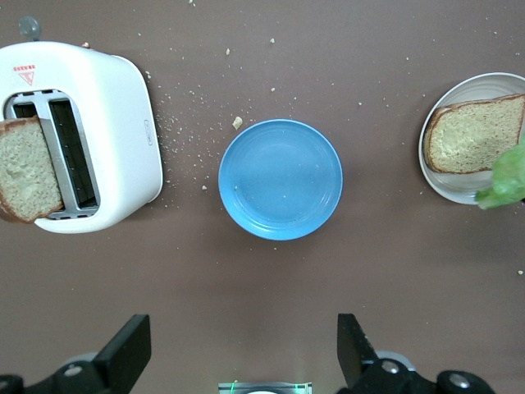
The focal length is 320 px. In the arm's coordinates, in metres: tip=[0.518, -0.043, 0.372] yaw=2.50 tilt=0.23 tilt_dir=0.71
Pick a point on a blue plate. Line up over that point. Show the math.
Blue plate: pixel (280, 171)
Where the gripper would land: (269, 167)
Gap right in the picture ≈ 0.017 m
Gap up in the picture ≈ -0.007 m
Picture right, in the arm's axes = (cos(yaw), sin(yaw)) = (cos(2.50), sin(2.50)) = (-0.801, 0.598)
Picture up, in the arm's axes = (-sin(yaw), cos(yaw)) = (-0.598, -0.801)
Move = gap right × picture right + gap up × picture up = 0.017 × (-0.801, 0.598) + (-0.007) × (-0.598, -0.801) = (-0.009, 0.016) m
Target = tip + move = (0.518, -0.043) + (-0.009, 0.016) = (0.509, -0.027) m
Length of the move = √((-0.009)² + 0.016²) = 0.018 m
Lined up to begin with (within 0.02 m)? 0.018 < 0.02, so yes
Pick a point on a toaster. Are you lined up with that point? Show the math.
Toaster: pixel (88, 98)
Where the gripper would land: (269, 167)
Gap right in the picture ≈ -0.195 m
Gap up in the picture ≈ 0.114 m
Picture right, in the arm's axes = (cos(yaw), sin(yaw)) = (cos(2.50), sin(2.50)) = (-0.801, 0.598)
Picture up, in the arm's axes = (-sin(yaw), cos(yaw)) = (-0.598, -0.801)
Move = gap right × picture right + gap up × picture up = -0.195 × (-0.801, 0.598) + 0.114 × (-0.598, -0.801) = (0.088, -0.208) m
Target = tip + move = (0.518, -0.043) + (0.088, -0.208) = (0.606, -0.251) m
Length of the move = √(0.088² + (-0.208)²) = 0.226 m
Lined up (within 0.02 m)? 0.226 ≥ 0.02, so no
